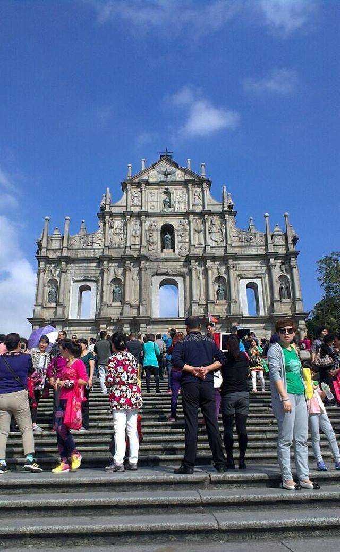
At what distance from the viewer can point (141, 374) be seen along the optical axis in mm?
12711

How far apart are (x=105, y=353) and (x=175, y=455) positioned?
532 cm

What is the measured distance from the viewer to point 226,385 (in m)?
5.73

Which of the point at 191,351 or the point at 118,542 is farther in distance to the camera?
the point at 191,351

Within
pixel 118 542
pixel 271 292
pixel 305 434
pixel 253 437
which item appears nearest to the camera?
pixel 118 542

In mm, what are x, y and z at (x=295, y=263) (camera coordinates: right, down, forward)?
(7750, -757, 25484)

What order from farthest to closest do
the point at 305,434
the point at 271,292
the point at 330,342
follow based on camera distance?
the point at 271,292 → the point at 330,342 → the point at 305,434

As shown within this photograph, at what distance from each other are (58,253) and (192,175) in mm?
10591

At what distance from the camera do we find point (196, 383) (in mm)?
5082

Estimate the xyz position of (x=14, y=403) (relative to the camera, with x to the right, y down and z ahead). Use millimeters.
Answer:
(-2047, 1667, 5402)

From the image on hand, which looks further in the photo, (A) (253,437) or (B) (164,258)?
(B) (164,258)

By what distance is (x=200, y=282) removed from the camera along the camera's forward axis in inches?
1000

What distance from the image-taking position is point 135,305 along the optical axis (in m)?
24.7

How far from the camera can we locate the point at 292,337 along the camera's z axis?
471 cm

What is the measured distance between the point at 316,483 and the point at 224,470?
3.40 feet

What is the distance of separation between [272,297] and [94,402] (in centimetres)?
1704

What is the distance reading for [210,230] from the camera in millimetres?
26844

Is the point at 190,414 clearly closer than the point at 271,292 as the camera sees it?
Yes

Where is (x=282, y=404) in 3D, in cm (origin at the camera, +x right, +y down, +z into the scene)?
(123, 139, 447)

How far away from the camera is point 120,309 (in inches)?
979

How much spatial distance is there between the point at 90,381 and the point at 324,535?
187 inches

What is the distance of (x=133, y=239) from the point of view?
26.8m

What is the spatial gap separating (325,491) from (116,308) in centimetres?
2124
